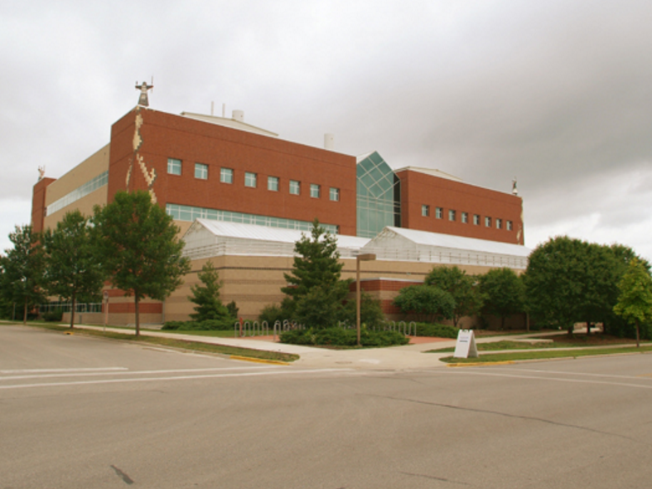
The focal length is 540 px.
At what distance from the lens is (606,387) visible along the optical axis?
11.9 metres

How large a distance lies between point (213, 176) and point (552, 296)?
105 ft

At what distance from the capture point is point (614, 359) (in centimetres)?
2098

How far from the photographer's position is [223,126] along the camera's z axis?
5153 cm

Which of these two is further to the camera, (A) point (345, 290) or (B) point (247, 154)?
(B) point (247, 154)

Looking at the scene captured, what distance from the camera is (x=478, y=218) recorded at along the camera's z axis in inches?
2970

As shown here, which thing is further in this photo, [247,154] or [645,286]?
[247,154]

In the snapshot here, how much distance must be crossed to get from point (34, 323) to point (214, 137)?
920 inches

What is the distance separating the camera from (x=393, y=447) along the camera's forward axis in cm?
638

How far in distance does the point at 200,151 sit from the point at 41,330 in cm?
2093

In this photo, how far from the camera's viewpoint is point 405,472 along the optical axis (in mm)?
5400

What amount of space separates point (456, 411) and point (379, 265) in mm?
32550

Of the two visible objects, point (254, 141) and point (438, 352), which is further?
point (254, 141)

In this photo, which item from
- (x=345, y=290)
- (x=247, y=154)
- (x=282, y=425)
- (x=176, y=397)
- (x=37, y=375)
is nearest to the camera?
(x=282, y=425)

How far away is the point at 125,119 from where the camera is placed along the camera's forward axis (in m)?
49.9

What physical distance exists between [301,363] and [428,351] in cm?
642

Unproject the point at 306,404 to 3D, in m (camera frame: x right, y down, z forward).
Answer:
(-0.34, 2.74, 9.35)

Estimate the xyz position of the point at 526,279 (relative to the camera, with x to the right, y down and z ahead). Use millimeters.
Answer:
(12066, 2116, 32682)

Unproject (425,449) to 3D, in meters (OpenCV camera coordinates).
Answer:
(1.15, 2.38, 6.30)

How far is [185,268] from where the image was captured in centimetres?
2952

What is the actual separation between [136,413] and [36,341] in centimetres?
1996

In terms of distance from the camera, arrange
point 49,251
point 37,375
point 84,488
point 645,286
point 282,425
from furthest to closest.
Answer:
point 49,251 → point 645,286 → point 37,375 → point 282,425 → point 84,488

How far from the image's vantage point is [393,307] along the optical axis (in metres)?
34.5
